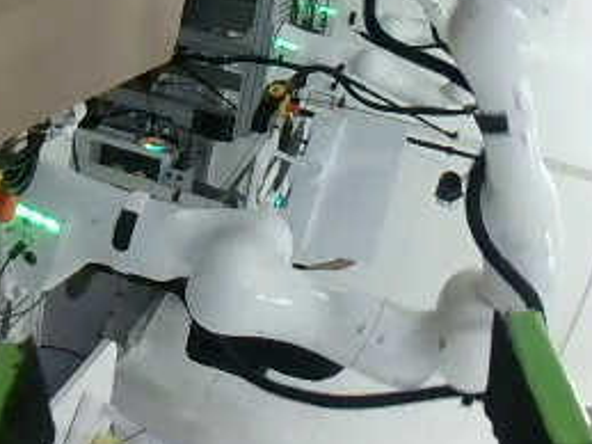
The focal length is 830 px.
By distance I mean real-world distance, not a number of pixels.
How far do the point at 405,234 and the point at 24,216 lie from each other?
3.559 m

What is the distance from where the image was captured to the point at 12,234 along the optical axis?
43.59 inches

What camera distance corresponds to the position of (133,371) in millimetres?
4203

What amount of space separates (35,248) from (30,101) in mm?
361

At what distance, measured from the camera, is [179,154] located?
123.34 inches

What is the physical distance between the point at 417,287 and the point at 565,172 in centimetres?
108.0

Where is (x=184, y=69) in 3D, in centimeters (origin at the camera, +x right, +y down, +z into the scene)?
(-41.9, -57.0, 306.5)

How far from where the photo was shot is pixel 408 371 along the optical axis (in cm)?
109.5

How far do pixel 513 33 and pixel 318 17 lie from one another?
2.242 metres

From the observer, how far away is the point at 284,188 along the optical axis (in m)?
3.531

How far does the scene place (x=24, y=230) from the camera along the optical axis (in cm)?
110.1

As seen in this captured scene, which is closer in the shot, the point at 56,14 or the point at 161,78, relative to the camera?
the point at 56,14

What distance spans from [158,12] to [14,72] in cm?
39.0

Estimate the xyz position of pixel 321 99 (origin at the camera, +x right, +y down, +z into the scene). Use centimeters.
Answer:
(10.6, -49.9, 338.1)

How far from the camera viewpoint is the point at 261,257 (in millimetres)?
1084

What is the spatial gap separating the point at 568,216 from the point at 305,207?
6.364 feet

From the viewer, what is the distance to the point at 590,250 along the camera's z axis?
15.586ft

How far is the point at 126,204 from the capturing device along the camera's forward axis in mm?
1120

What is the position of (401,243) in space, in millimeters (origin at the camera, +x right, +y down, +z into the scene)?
(578, 124, 4536)
